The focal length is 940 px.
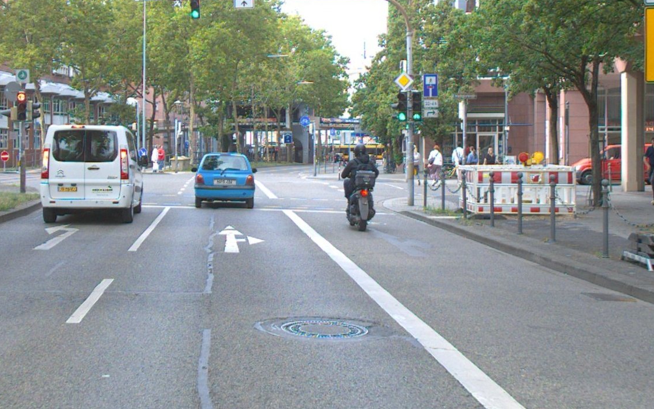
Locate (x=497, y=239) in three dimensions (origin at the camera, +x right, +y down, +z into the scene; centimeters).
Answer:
(289, 57, 1631)

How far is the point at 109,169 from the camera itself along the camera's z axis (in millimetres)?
18433

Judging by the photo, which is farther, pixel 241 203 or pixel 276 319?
pixel 241 203

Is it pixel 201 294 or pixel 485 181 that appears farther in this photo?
pixel 485 181

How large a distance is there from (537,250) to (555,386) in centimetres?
813

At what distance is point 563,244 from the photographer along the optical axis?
15.0 m

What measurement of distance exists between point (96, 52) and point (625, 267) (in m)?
67.5

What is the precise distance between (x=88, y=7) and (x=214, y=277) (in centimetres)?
5904

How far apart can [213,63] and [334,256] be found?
51.5 m

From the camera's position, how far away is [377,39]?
59732mm

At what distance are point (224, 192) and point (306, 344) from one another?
1622 cm

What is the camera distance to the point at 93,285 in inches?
415

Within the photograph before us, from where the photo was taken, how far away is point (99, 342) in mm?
7541

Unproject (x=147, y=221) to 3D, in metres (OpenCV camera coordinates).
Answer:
(-3.71, 0.35, 19.29)

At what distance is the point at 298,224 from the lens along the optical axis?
64.2 feet

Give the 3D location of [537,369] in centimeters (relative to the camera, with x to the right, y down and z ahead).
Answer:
(153, 114, 707)

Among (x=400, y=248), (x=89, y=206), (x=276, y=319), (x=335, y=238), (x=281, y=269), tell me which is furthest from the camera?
(x=89, y=206)

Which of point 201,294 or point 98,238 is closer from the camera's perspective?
point 201,294

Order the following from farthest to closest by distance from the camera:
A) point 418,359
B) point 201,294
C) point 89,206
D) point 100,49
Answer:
point 100,49 → point 89,206 → point 201,294 → point 418,359

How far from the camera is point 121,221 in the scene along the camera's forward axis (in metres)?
19.3

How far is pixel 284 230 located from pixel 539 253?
556 cm

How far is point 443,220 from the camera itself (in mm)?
20259

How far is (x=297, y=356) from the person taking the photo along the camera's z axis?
23.5ft
